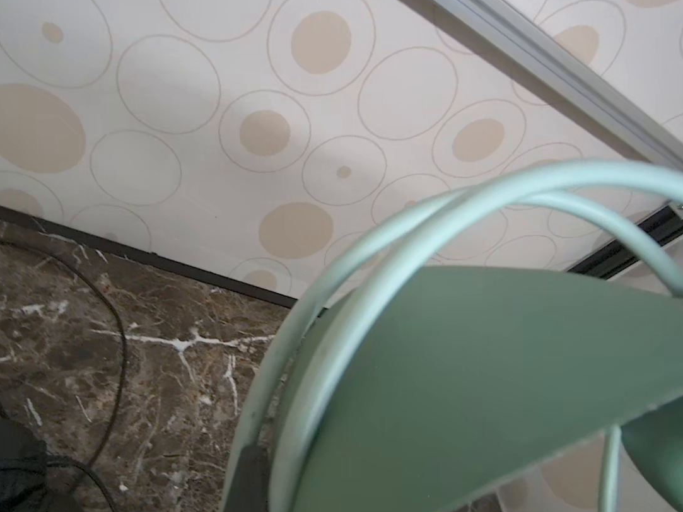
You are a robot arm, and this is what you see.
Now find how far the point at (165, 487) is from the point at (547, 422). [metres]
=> Approximately 0.424 m.
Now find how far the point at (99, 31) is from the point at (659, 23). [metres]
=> Approximately 0.530 m.
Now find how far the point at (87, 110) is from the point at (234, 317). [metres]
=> Approximately 0.294 m.
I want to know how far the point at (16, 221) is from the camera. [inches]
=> Approximately 17.1 in.
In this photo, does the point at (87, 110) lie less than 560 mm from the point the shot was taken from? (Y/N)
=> Y.
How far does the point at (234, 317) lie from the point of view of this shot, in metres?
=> Approximately 0.555 m.
